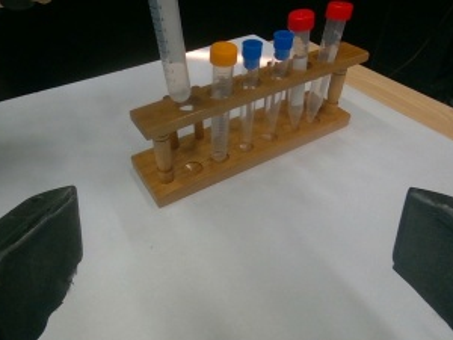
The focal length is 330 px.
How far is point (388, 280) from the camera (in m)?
0.239
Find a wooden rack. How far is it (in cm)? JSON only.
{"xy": [174, 179], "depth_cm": 30.5}
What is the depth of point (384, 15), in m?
1.317
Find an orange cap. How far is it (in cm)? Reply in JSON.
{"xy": [222, 49], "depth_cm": 24.2}
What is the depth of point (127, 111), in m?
0.422
